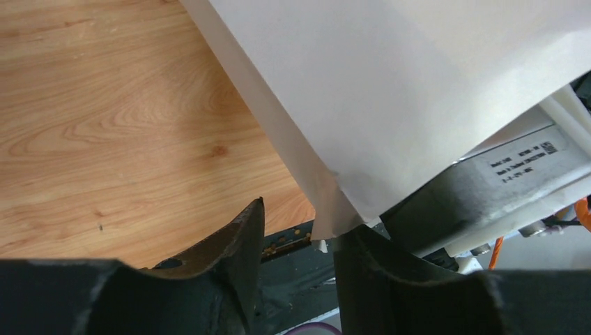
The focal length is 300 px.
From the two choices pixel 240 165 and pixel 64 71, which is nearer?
pixel 64 71

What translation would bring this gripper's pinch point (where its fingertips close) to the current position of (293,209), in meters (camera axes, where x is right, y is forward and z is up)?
(-0.007, 0.209, -0.028)

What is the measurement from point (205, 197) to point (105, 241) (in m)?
0.11

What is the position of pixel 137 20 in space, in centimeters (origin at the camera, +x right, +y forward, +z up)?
(-13.8, 25.2, 12.7)

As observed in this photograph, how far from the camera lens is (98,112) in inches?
10.43

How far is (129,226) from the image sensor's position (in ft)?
1.00

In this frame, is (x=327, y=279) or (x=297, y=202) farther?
(x=327, y=279)

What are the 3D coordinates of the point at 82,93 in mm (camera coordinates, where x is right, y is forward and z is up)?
(-188, 257, 66)

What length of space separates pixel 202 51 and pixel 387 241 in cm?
25.2

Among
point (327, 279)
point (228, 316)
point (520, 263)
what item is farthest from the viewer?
point (520, 263)

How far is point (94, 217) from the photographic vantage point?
0.958 ft

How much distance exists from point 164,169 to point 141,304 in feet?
0.93

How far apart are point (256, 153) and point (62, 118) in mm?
173

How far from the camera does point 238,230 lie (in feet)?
0.33

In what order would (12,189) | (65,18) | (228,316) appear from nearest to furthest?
1. (228,316)
2. (65,18)
3. (12,189)

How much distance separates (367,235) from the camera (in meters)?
0.10

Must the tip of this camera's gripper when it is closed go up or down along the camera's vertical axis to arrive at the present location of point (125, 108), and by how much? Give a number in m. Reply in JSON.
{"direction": "up", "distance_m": 0.073}

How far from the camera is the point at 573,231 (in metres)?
0.56

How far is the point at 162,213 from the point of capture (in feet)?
1.02

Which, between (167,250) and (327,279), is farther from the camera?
(327,279)

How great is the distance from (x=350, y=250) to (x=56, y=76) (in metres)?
0.28

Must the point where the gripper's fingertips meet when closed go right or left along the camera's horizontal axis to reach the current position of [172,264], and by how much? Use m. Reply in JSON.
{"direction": "left", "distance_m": 0.029}

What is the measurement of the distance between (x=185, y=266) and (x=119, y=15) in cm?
26.3

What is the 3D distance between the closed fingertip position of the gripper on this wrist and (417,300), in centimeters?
10.3

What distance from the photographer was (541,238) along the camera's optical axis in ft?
1.75

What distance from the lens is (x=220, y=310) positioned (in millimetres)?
66

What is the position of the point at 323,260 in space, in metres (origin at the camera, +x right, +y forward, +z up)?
(0.030, 0.396, -0.118)
